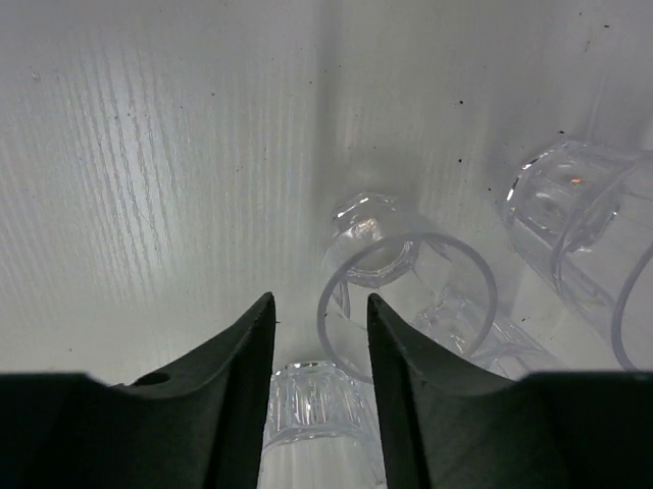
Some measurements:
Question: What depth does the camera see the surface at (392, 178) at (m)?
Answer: 0.192 meters.

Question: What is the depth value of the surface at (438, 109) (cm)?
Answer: 18.0 centimeters.

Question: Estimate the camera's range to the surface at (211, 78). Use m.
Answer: 0.164 meters.

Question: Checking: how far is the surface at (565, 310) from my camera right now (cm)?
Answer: 24.0 centimeters.

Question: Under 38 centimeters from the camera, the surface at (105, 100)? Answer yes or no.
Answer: Yes.

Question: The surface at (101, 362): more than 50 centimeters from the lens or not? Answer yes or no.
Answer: No.

